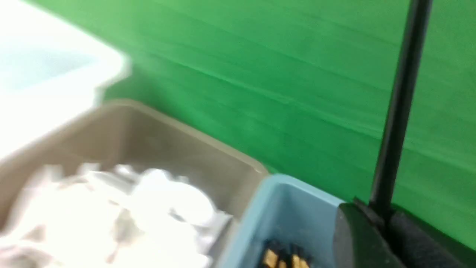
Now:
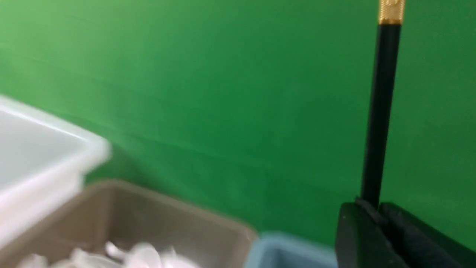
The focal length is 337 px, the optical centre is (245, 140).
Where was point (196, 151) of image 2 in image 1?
[218, 79]
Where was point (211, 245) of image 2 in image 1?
[223, 176]
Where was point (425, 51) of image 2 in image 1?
out of view
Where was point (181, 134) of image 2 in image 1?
[204, 59]
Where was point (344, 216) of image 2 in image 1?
on the gripper
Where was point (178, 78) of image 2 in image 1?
out of view
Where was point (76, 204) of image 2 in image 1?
[91, 118]
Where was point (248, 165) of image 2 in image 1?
[271, 99]
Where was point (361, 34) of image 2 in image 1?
out of view
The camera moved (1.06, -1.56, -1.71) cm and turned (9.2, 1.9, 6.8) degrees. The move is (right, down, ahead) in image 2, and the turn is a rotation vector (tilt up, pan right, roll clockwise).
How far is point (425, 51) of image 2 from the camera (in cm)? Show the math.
In image 1: out of view, so can't triangulate
Depth by eye: about 28.7 cm
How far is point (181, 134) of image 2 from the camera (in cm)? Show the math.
In image 1: (204, 59)
Lens distortion: small
Without the rotation = (204, 59) rotated by (-9.2, -1.9, -6.8) degrees = (188, 120)
Disparity in y = 120 - 134 = -14 px
Pixels from centre = 120 - 140 = -20 px
Depth = (focal length * move down - pixels from centre * move ahead) / disparity = (337 * (-1.56) - (-20) * (-1.71)) / (-14) = (-525.72 - 34.2) / (-14) = -559.92 / (-14) = 40.0 cm
